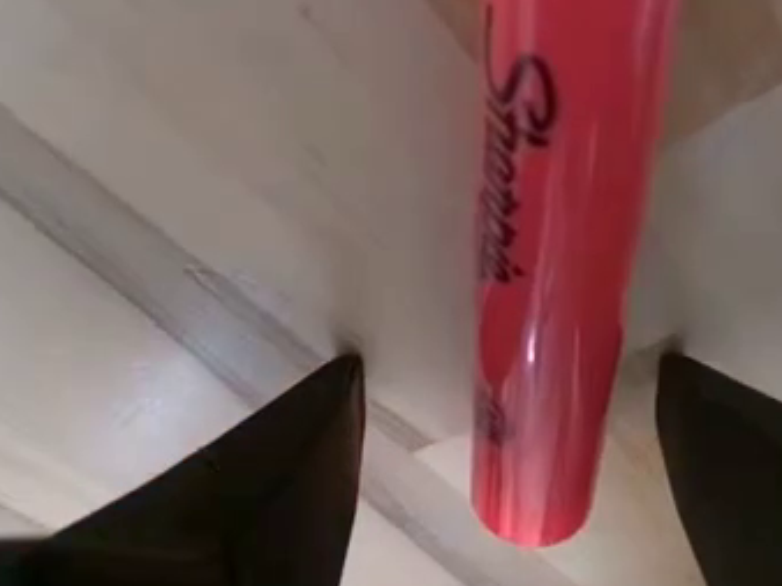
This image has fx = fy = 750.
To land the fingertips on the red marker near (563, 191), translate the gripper 0.0 inches right, 1.5 inches up and 1.1 inches back.
